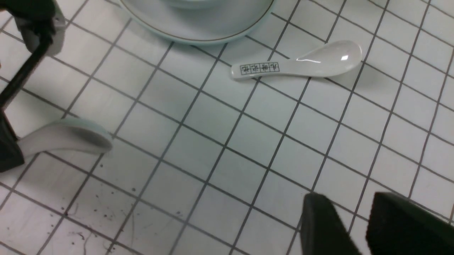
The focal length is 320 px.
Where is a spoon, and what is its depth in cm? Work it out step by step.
Location: (335, 58)
Edges: (249, 78), (361, 52)
Span in the image = √((361 − 249)² + (78 − 52)²) = 115 px
Actual span ≈ 11.7 cm
Distance from the camera = focal length × actual span / span in the image = 320 × 11.7 / 115 = 32.6 cm
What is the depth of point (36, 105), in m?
0.295
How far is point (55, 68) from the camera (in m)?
0.306
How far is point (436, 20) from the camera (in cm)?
39.6
